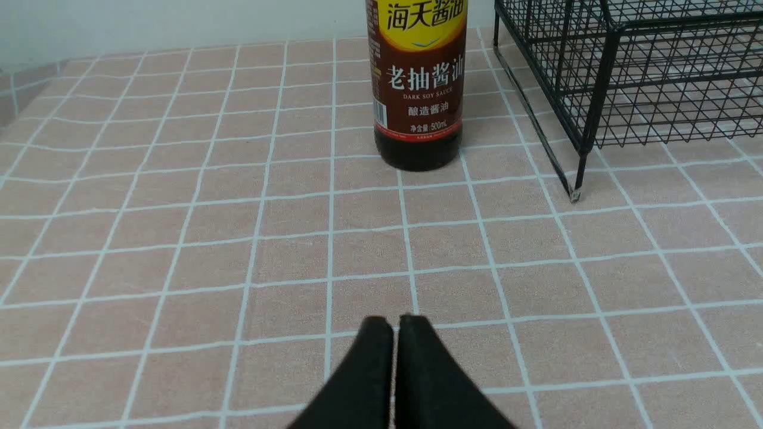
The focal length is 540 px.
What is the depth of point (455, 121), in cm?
38.7
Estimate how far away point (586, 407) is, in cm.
26.3
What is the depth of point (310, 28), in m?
0.574
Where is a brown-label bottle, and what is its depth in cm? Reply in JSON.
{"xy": [418, 89], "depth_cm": 35.3}
